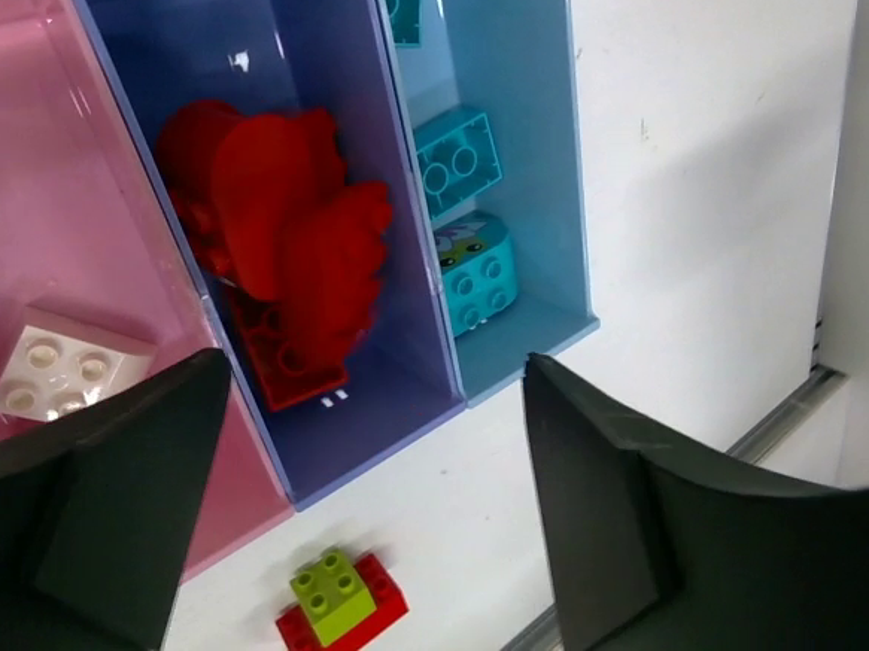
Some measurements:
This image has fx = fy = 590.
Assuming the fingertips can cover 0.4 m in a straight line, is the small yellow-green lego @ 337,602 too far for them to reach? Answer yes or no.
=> no
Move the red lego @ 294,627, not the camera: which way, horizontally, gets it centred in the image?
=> right
